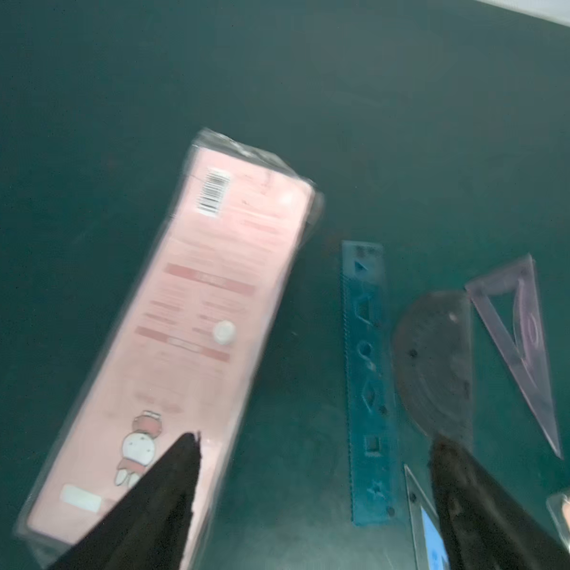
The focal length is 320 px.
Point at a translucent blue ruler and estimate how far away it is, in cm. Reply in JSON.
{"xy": [376, 495], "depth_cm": 17.8}
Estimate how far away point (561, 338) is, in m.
0.231
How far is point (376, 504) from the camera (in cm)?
17.7
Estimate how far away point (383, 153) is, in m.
0.255
